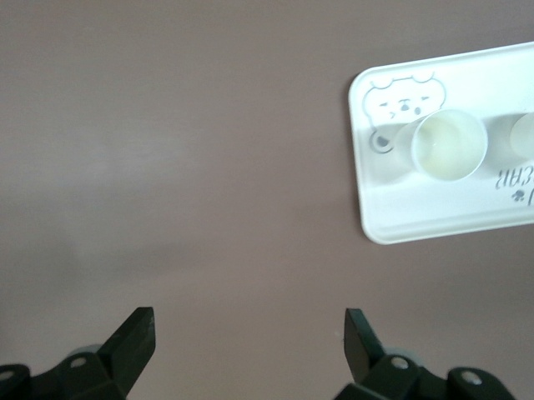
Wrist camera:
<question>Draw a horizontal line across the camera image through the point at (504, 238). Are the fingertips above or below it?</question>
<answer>below</answer>
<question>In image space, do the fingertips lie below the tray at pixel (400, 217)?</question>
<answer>yes</answer>
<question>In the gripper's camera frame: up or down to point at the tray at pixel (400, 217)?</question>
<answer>up</answer>
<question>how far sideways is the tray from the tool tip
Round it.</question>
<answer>right by 0.18m</answer>
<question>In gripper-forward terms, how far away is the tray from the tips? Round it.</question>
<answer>0.26m</answer>
